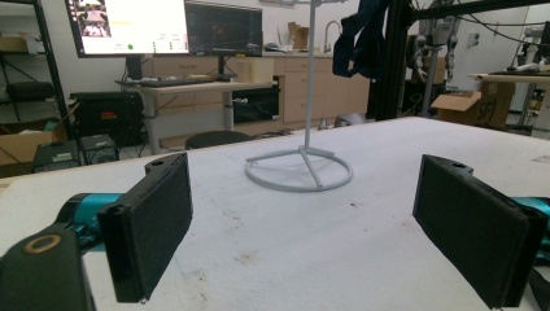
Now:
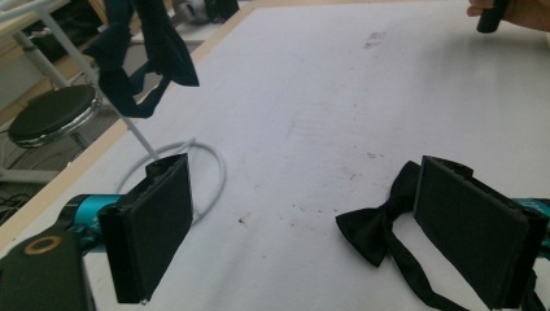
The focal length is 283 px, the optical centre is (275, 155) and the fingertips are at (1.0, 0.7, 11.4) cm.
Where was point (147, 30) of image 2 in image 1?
[366, 32]
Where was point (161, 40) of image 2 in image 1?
[372, 41]
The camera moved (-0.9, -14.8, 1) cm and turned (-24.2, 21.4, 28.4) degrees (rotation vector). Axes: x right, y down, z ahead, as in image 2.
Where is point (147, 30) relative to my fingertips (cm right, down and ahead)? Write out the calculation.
Match in image 1: (366, 32)
Lens distortion: small
Corrected for the turn = (366, 32) rotated by (24.2, -21.4, -28.4) degrees = (141, -164)
Parallax in y = -164 - 30 = -194 px
Pixels from centre = -164 - 155 = -319 px
Depth = (focal length * move down - pixels from centre * move ahead) / parallax = (283 * (-14.8) - (-319) * 1) / (-194) = (-4188.4 - (-319)) / (-194) = -3869.4 / (-194) = 19.9 cm
Right of the camera = (x - centre x) * depth / focal length = (147 - 275) * 19.9 / 283 = -9.0 cm
Down from the camera = (y - centre y) * depth / focal length = (30 - 155) * 19.9 / 283 = -8.8 cm
From the fingertips = (right, down, depth) - fingertips = (-9.0, -8.8, 19.9) - (1.0, 0.7, 11.4) = (-10.0, -9.5, 8.5) cm
Between the fingers? no
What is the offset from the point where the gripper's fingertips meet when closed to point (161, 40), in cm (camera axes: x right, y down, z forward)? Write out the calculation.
Match in image 1: (372, 41)
Lens distortion: small
Corrected for the turn = (372, 41) rotated by (24.2, -21.4, -28.4) degrees = (156, -150)
Parallax in y = -150 - 40 = -190 px
Pixels from centre = -150 - 155 = -305 px
Depth = (focal length * move down - pixels from centre * move ahead) / parallax = (283 * (-14.8) - (-305) * 1) / (-190) = (-4188.4 - (-305)) / (-190) = -3883.4 / (-190) = 20.4 cm
Right of the camera = (x - centre x) * depth / focal length = (161 - 275) * 20.4 / 283 = -8.2 cm
Down from the camera = (y - centre y) * depth / focal length = (40 - 155) * 20.4 / 283 = -8.3 cm
From the fingertips = (right, down, depth) - fingertips = (-8.2, -8.3, 20.4) - (1.0, 0.7, 11.4) = (-9.2, -9.0, 9.0) cm
Between the fingers? no
